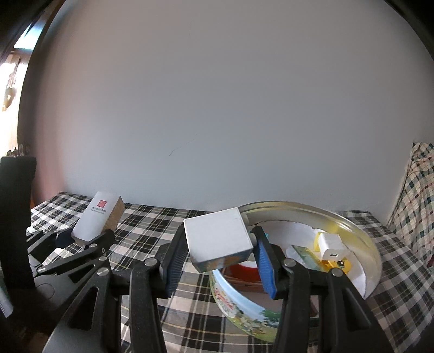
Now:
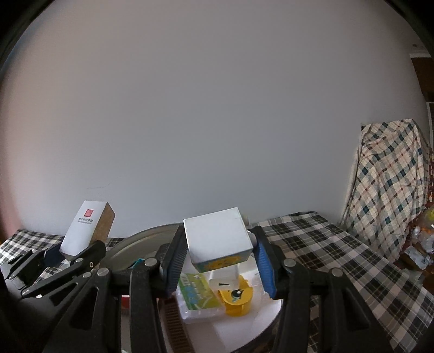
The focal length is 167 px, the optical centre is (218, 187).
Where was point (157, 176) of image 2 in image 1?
[255, 154]
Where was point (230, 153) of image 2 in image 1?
[321, 145]
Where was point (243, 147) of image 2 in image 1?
[331, 143]
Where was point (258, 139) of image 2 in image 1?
[342, 138]
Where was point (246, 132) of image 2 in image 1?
[335, 130]
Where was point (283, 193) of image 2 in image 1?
[352, 190]
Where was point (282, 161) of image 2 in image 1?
[356, 161]
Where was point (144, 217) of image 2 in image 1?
[232, 193]
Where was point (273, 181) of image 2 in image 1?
[347, 177]
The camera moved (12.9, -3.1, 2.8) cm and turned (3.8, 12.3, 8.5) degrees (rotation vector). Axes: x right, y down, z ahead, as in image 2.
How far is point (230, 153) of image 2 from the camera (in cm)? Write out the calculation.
In image 1: (321, 145)
Lens distortion: too large to triangulate
Depth by eye ≈ 36.5 cm
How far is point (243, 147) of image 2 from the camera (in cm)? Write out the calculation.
In image 1: (331, 143)
Lens distortion: too large to triangulate
Depth by eye ≈ 36.6 cm
